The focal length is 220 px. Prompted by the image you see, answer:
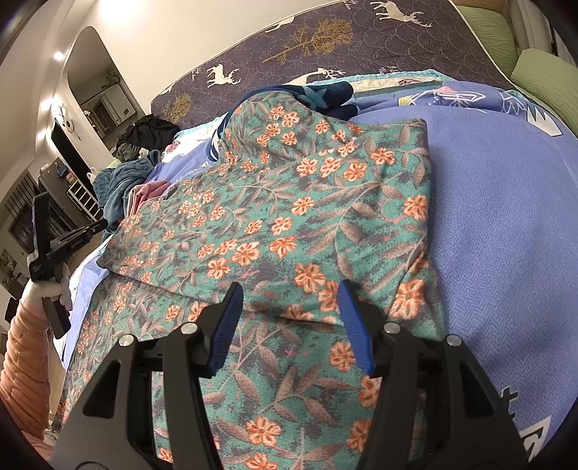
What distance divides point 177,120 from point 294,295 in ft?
4.694

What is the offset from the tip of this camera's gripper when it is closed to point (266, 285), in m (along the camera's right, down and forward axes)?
(-0.015, -0.003, 0.000)

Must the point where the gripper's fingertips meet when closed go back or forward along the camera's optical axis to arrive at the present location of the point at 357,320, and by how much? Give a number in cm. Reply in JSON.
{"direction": "back", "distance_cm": 4.9}

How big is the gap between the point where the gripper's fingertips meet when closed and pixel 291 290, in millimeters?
9

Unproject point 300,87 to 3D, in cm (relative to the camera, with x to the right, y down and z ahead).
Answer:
(1.6, -21.1, 28.2)

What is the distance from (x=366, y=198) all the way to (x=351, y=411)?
12.2 cm

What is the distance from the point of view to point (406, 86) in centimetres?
49.4

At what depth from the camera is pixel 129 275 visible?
0.204 m

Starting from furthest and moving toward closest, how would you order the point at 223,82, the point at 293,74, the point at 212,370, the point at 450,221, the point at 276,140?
the point at 223,82, the point at 293,74, the point at 276,140, the point at 450,221, the point at 212,370

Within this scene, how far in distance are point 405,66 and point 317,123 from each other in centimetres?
71.6

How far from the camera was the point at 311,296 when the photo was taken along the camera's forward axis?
0.370ft

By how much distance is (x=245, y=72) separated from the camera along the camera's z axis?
909 millimetres

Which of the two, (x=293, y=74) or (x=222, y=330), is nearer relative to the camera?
(x=222, y=330)

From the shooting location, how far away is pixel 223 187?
0.812 feet

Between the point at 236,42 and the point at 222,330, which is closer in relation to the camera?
the point at 222,330

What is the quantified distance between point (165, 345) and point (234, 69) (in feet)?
4.157

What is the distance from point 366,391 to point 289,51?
115.5 cm

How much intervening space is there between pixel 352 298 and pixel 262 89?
0.979 feet

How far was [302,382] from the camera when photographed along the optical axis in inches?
3.53

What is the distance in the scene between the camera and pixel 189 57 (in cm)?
101.7

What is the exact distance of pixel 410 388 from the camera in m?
0.045

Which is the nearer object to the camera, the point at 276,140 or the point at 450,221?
the point at 450,221

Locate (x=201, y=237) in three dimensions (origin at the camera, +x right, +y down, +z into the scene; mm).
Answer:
(-83, 8, 199)

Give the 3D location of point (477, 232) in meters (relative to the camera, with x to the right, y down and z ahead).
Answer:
(0.118, 0.002, 0.103)

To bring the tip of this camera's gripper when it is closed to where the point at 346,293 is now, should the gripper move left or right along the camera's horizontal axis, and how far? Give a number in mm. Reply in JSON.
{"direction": "right", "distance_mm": 25}

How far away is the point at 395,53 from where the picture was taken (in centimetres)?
58.3

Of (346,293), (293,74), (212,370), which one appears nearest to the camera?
(212,370)
